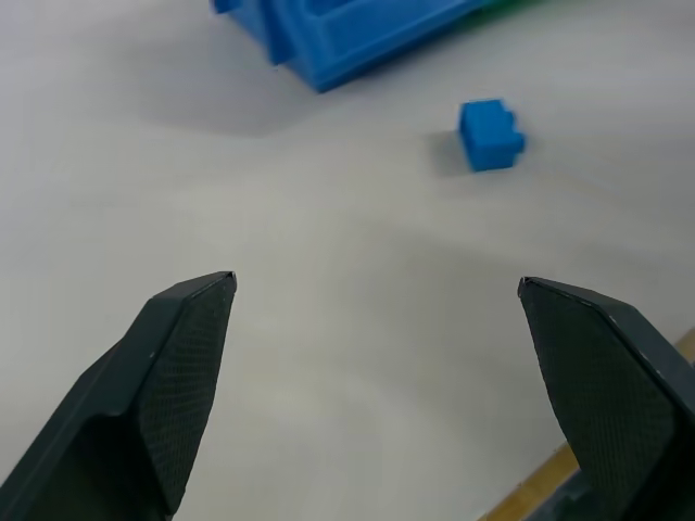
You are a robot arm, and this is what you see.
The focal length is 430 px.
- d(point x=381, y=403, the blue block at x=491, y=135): 129 mm
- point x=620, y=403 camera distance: 67 mm
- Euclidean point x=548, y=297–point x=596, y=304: 16 mm
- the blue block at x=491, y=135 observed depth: 189 mm
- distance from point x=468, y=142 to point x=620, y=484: 157 mm
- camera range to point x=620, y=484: 66 mm
